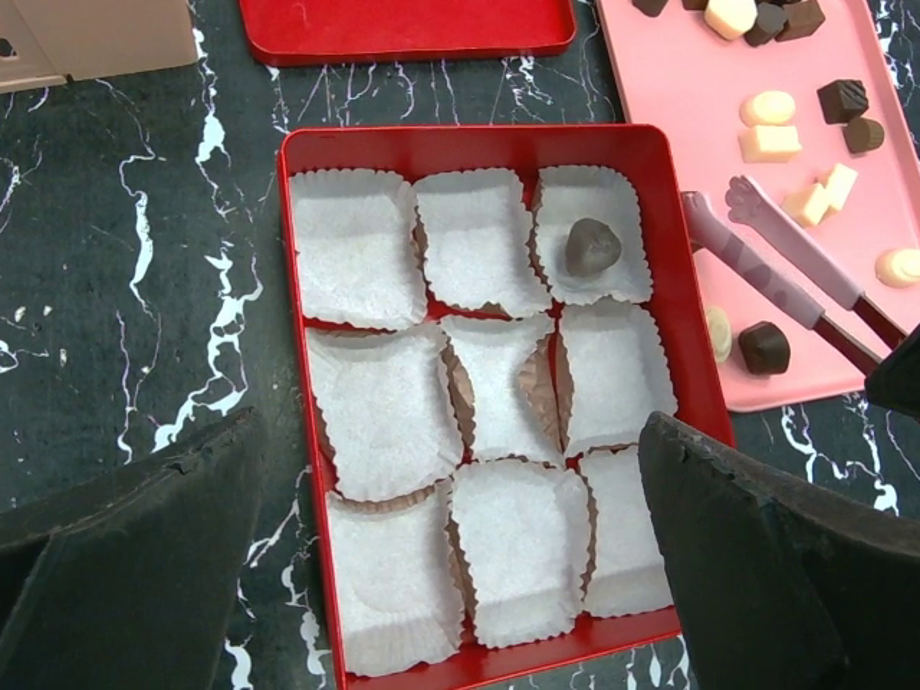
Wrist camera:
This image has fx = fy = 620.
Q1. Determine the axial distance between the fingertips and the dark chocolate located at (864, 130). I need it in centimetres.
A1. roughly 30.6 centimetres

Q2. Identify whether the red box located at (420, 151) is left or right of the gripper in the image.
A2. left

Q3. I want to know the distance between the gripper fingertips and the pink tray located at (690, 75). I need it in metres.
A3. roughly 0.366 metres

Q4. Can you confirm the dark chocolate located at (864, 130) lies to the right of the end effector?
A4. yes

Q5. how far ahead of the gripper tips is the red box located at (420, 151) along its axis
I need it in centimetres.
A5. roughly 19.6 centimetres

